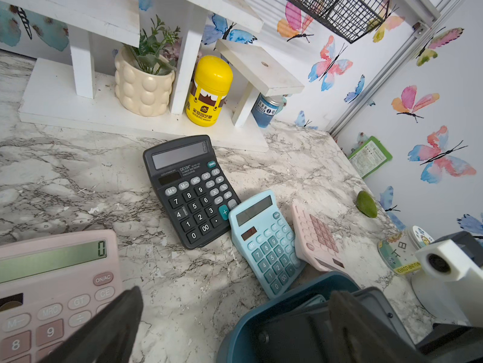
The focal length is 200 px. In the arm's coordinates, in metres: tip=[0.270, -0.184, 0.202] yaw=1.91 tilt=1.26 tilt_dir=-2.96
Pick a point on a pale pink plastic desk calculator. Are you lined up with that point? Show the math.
Pale pink plastic desk calculator: at (29, 289)
Where the gripper would land if lowered vertically: (159, 352)
Gap right in the image ~ -0.132 m
Gap up in the image ~ 0.036 m
Image right, in the arm's axes = (cos(yaw), sin(yaw)) = (cos(1.91), sin(1.91)) = (-0.333, 0.943)
Image up, in the arm's axes = (-sin(yaw), cos(yaw)) = (-0.943, -0.333)
Move = gap right * image right + gap up * image up = -0.132 * (-0.333, 0.943) + 0.036 * (-0.943, -0.333) = (0.010, -0.136) m
New position = tip + move = (0.270, -0.184) + (0.010, -0.136) = (0.280, -0.320) m
Length of the move = sqrt(0.010**2 + (-0.136)**2) = 0.136 m
Lined up (within 0.02 m)? 0.136 >= 0.02, so no
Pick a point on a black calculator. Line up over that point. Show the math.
Black calculator: at (194, 191)
Where the gripper would land if lowered vertically: (159, 352)
Gap right in the image ~ -0.001 m
Gap up in the image ~ 0.178 m
Image right, in the arm's axes = (cos(yaw), sin(yaw)) = (cos(1.91), sin(1.91)) = (-0.333, 0.943)
Image up, in the arm's axes = (-sin(yaw), cos(yaw)) = (-0.943, -0.333)
Move = gap right * image right + gap up * image up = -0.001 * (-0.333, 0.943) + 0.178 * (-0.943, -0.333) = (-0.168, -0.060) m
New position = tip + move = (0.270, -0.184) + (-0.168, -0.060) = (0.102, -0.244) m
Length of the move = sqrt((-0.168)**2 + (-0.060)**2) = 0.178 m
Lined up before the move (within 0.02 m)? 0.178 >= 0.02, so no
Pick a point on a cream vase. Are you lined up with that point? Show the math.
Cream vase: at (142, 89)
Where the gripper would land if lowered vertically: (159, 352)
Gap right in the image ~ -0.125 m
Gap up in the image ~ 0.328 m
Image right, in the arm's axes = (cos(yaw), sin(yaw)) = (cos(1.91), sin(1.91)) = (-0.333, 0.943)
Image up, in the arm's axes = (-sin(yaw), cos(yaw)) = (-0.943, -0.333)
Move = gap right * image right + gap up * image up = -0.125 * (-0.333, 0.943) + 0.328 * (-0.943, -0.333) = (-0.268, -0.227) m
New position = tip + move = (0.270, -0.184) + (-0.268, -0.227) = (0.002, -0.411) m
Length of the move = sqrt((-0.268)**2 + (-0.227)**2) = 0.351 m
Lined up (within 0.02 m)? 0.351 >= 0.02, so no
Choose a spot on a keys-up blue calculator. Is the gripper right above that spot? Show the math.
Keys-up blue calculator: at (263, 235)
Where the gripper would land if lowered vertically: (159, 352)
Gap right in the image ~ 0.129 m
Gap up in the image ~ 0.150 m
Image right, in the arm's axes = (cos(yaw), sin(yaw)) = (cos(1.91), sin(1.91)) = (-0.333, 0.943)
Image up, in the arm's axes = (-sin(yaw), cos(yaw)) = (-0.943, -0.333)
Move = gap right * image right + gap up * image up = 0.129 * (-0.333, 0.943) + 0.150 * (-0.943, -0.333) = (-0.184, 0.072) m
New position = tip + move = (0.270, -0.184) + (-0.184, 0.072) = (0.086, -0.112) m
Length of the move = sqrt((-0.184)**2 + 0.072**2) = 0.198 m
Lined up (within 0.02 m)? 0.198 >= 0.02, so no
